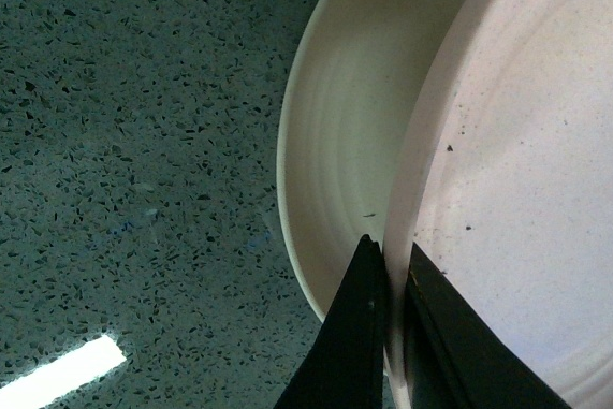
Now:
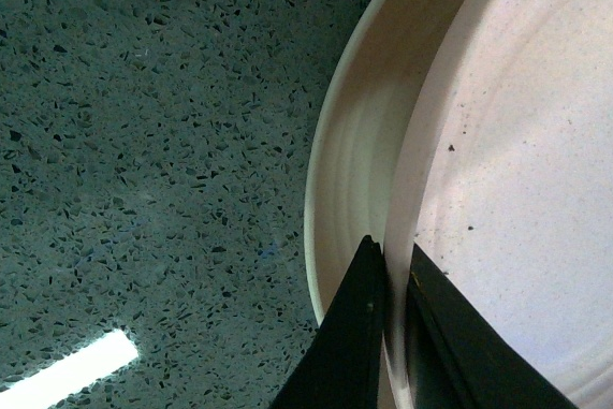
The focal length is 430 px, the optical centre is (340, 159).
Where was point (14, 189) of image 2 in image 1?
[27, 133]
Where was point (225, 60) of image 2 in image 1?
[212, 29]
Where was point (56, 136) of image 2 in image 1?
[64, 89]
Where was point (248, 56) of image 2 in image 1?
[232, 26]
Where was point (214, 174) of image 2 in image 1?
[200, 129]
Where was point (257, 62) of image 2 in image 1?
[239, 32]
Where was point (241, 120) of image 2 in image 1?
[225, 82]
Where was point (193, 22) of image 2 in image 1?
out of view
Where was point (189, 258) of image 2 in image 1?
[177, 203]
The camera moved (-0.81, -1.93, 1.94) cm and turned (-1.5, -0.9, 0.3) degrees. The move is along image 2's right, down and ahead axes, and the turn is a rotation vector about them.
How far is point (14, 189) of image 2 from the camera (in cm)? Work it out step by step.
In image 1: (27, 133)
Lens distortion: small
With the camera's turn undone = (27, 133) rotated by (1.5, 0.9, -0.3) degrees = (36, 124)
Parallax in y = 124 − 189 = -65 px
Pixels from centre = 124 − 159 = -35 px
Depth = (focal length × move down − pixels from centre × move ahead) ÷ parallax = (430 × (-1.93) − (-35) × 1.94) ÷ (-65) = (-829.9 − (-67.9)) ÷ (-65) = -762 ÷ (-65) = 11.7 cm
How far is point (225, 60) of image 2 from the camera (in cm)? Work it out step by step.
In image 1: (212, 29)
Lens distortion: small
With the camera's turn undone = (212, 29) rotated by (1.5, 0.9, -0.3) degrees = (218, 18)
Parallax in y = 18 − 60 = -42 px
Pixels from centre = 18 − 159 = -141 px
Depth = (focal length × move down − pixels from centre × move ahead) ÷ parallax = (430 × (-1.93) − (-141) × 1.94) ÷ (-42) = (-829.9 − (-273.54)) ÷ (-42) = -556.36 ÷ (-42) = 13.2 cm
